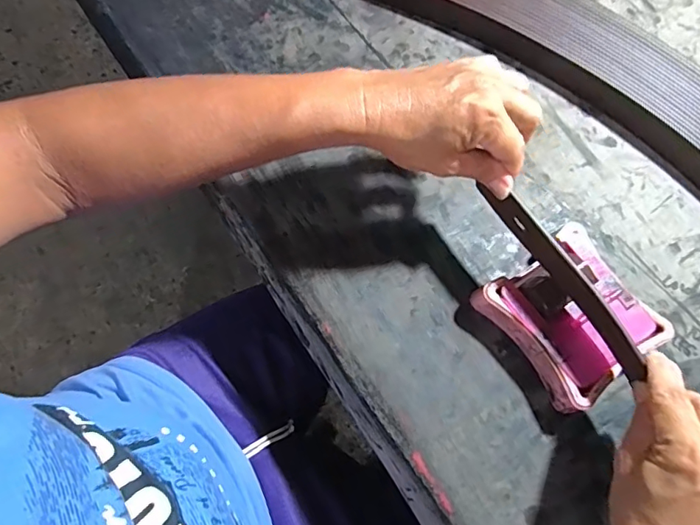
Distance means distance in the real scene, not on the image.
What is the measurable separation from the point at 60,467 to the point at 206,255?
97.0cm

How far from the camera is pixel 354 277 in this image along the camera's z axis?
1.409 feet

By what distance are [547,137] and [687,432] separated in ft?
0.93

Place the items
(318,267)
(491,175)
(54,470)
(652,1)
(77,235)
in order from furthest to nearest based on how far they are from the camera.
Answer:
(77,235) → (652,1) → (318,267) → (491,175) → (54,470)

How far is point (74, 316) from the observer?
1.15 m

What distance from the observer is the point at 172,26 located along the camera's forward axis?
0.49 metres

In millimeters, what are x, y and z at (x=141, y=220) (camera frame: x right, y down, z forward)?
(-518, -104, 1220)

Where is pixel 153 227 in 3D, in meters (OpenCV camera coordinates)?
(-0.487, -0.087, 1.217)

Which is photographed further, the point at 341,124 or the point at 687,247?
the point at 687,247

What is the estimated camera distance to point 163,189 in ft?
1.09

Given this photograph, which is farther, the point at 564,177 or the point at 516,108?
the point at 564,177

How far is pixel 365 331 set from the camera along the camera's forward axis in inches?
16.34

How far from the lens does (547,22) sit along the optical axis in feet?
1.60

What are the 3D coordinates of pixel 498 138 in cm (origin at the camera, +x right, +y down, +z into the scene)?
(9.7, -8.1, 32.8)

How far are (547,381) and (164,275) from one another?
99.6 centimetres

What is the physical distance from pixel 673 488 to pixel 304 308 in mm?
276

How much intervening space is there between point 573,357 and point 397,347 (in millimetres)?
135

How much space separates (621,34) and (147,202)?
1067 millimetres

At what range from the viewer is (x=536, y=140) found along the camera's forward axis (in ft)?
1.55

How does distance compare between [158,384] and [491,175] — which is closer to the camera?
[491,175]

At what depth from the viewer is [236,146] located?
0.32 meters

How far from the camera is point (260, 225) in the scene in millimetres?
434

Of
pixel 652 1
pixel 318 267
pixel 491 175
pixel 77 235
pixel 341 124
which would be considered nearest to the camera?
pixel 341 124
